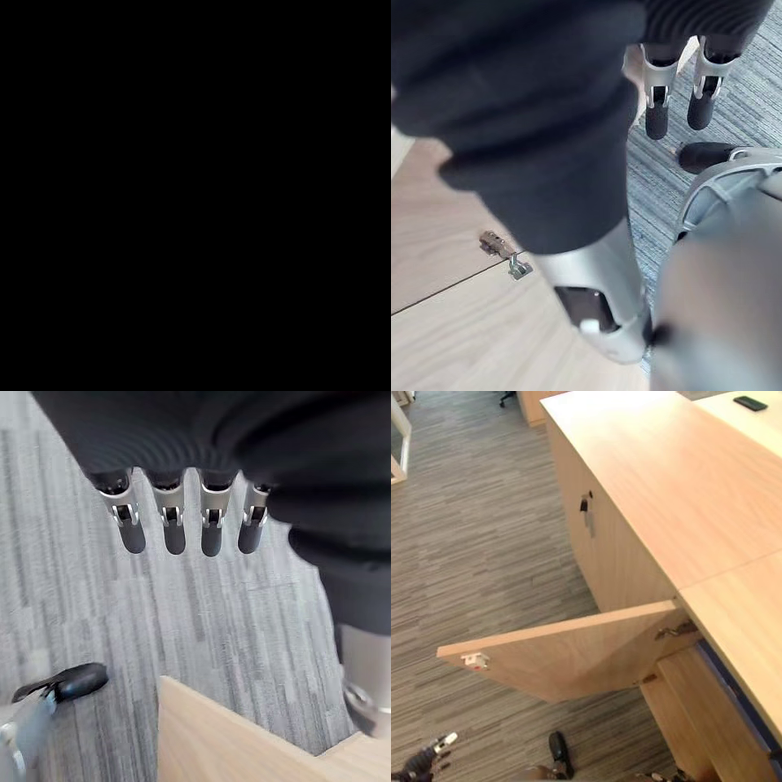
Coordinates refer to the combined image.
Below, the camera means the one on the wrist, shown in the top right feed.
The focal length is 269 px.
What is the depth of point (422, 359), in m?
0.26
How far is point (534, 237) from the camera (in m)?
0.06
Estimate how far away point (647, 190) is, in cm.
59.7
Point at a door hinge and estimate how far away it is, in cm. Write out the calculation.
Pixel: (505, 253)
Edge pixels: (482, 233), (527, 274)
Size in the image = √((527 - 482)² + (274 - 233)²) = 61 px
Physical size ≈ 10.5 cm
Depth = focal length × physical size / size in the image = 269 × 10.5 / 61 = 46.3 cm
